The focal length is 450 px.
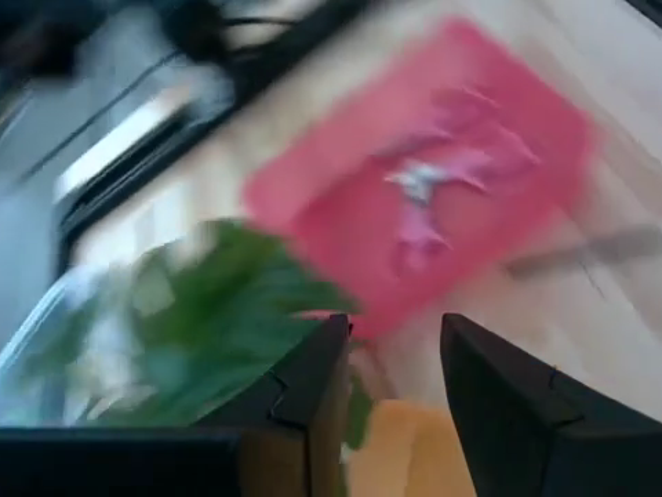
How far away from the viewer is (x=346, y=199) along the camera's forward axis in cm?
43.5

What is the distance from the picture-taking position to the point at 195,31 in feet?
1.64

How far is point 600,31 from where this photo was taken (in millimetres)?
354

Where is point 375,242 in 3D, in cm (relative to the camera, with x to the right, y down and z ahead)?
(4.1, -0.6, 39.9)

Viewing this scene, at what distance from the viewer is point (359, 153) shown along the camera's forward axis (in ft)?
1.45

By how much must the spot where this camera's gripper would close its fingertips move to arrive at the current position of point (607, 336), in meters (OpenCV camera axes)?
(0.162, 0.036, 0.167)

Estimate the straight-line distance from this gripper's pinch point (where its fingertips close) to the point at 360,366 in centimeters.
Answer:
26.8

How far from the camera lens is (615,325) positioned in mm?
275

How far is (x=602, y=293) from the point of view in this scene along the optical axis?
0.29m

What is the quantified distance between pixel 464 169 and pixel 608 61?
0.455ft

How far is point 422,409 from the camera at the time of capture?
32.6cm

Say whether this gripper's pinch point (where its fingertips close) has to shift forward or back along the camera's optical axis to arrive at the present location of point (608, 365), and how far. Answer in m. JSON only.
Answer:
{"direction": "forward", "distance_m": 0.161}

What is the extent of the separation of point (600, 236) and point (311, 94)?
1.158 ft

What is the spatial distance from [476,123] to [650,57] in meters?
0.13

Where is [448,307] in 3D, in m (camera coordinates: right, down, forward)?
(0.091, 0.045, 0.341)

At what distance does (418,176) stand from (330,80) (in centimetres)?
19.2

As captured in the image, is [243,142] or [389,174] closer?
[389,174]

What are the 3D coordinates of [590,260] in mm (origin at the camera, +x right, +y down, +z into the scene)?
(179, 8, 297)

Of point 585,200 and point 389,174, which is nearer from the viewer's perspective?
point 585,200

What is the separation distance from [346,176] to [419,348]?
0.622 ft

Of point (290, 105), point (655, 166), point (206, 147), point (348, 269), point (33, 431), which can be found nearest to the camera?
point (33, 431)

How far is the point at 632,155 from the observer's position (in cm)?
30.6

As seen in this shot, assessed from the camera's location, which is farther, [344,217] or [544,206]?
[344,217]

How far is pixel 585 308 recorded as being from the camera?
28.8 centimetres

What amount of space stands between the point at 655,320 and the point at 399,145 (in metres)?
0.25

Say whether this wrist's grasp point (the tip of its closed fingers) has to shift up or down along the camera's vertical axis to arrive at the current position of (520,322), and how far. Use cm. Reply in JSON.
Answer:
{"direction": "down", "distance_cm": 3.2}

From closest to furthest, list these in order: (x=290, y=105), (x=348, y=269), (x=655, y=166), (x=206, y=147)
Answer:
(x=655, y=166) < (x=348, y=269) < (x=290, y=105) < (x=206, y=147)
